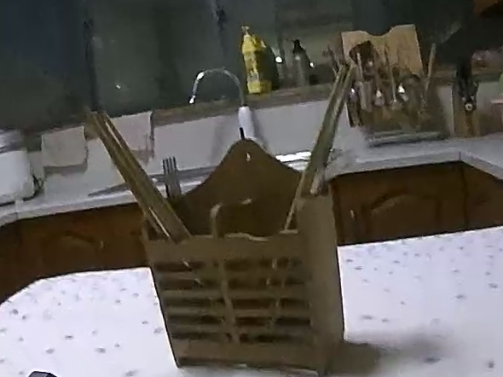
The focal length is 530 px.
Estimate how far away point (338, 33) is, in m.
2.031
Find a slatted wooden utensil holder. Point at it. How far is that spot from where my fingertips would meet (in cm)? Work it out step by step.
Where the fingertips would meet: at (289, 369), depth ~ 12.9 cm
Slatted wooden utensil holder: at (252, 292), depth ~ 40.1 cm
Forward = object depth - fingertip depth = 40.1 - 12.9 = 27.2 cm
Right of the fingertips ~ -2.6 cm
Down from the fingertips ~ 1.5 cm
Straight-line distance = sqrt(forward**2 + right**2 + down**2) = sqrt(27.2**2 + (-2.6)**2 + 1.5**2) = 27.4 cm
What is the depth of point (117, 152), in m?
0.414
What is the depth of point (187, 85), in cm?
214.4
